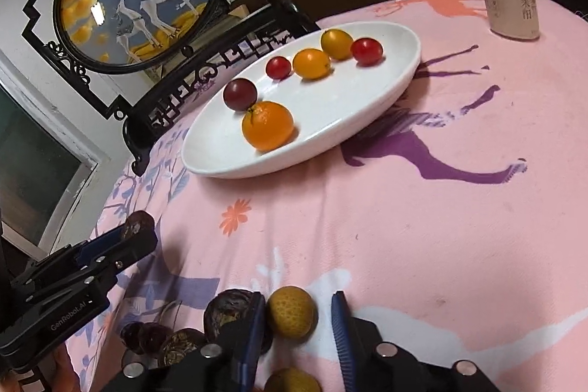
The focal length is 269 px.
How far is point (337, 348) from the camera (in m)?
0.111
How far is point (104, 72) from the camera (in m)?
0.304
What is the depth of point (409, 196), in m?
0.140
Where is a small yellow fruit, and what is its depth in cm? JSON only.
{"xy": [293, 311], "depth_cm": 12.2}
